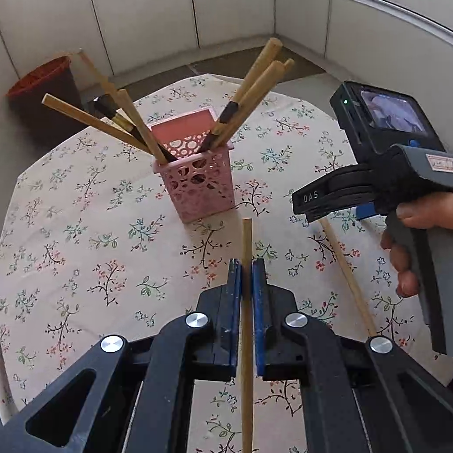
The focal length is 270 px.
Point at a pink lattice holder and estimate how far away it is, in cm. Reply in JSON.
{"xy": [198, 180], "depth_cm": 26.7}
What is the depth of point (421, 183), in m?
0.122
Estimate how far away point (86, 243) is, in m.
0.299
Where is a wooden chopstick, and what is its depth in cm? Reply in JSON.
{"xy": [54, 103], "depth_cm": 14.3}
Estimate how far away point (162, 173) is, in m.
0.240
